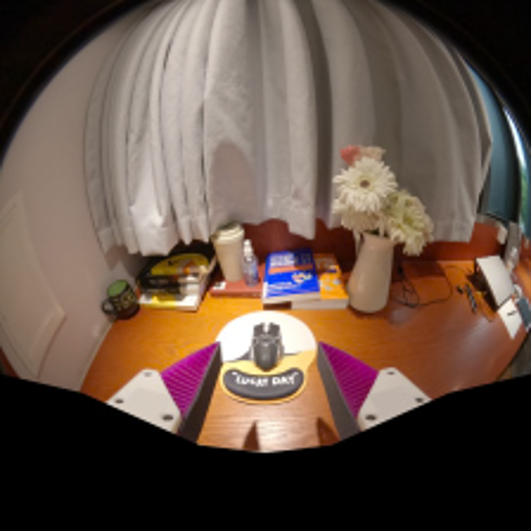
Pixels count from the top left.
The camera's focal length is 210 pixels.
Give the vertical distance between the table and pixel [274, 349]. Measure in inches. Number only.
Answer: 1.5
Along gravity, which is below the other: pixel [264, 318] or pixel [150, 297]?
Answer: pixel [264, 318]
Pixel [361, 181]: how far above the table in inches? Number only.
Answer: 13.1
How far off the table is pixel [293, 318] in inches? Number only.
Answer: 0.0
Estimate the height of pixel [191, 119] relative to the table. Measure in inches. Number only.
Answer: 18.8
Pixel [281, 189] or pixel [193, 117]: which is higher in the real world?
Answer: pixel [193, 117]
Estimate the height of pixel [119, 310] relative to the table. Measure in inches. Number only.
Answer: 1.9
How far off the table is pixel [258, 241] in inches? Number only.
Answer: 3.6
